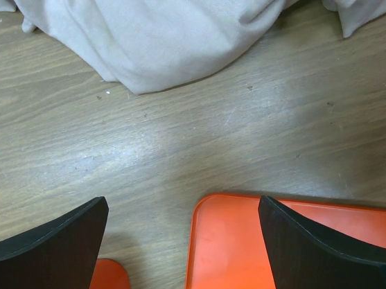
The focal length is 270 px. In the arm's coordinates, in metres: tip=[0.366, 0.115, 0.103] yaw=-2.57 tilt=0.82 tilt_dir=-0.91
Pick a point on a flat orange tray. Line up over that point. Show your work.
Flat orange tray: at (246, 278)
Spot straight below the gripper: (194, 185)
Gap right in the picture: about 0.044 m
Gap up in the picture: about -0.084 m
Picture right, in the arm's axes = (cos(yaw), sin(yaw)) = (cos(-2.57), sin(-2.57)) = (-0.841, -0.541)
Picture up, in the arm's axes = (-sin(yaw), cos(yaw)) = (0.541, -0.841)
Move = gap right * picture right + gap up * picture up = 0.044 * (-0.841, -0.541) + (-0.084) * (0.541, -0.841) = (-0.082, 0.047) m
New position = tip + move = (0.366, 0.115) + (-0.082, 0.047) = (0.284, 0.162) m
Distance to move = sqrt((-0.082)^2 + 0.047^2) = 0.095 m
Lined up before moving (within 0.02 m)? 0.095 >= 0.02, so no
